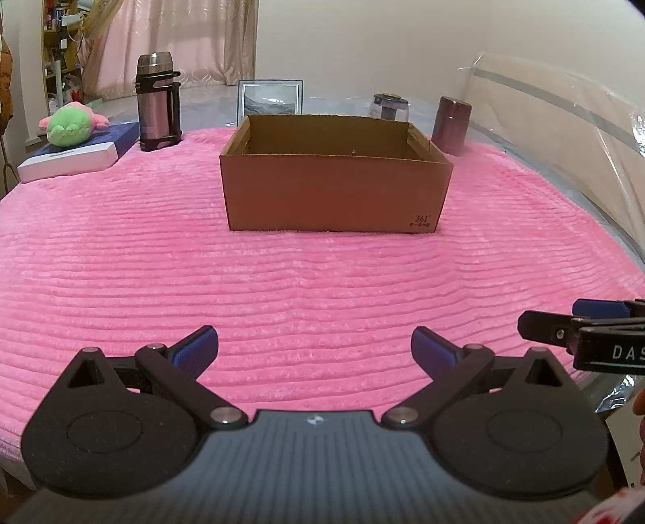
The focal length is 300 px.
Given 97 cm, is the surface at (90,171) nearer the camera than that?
Yes.
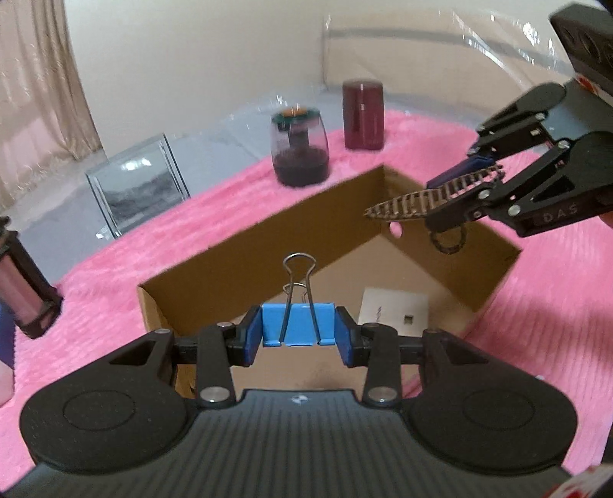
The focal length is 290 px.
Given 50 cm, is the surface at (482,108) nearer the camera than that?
No.
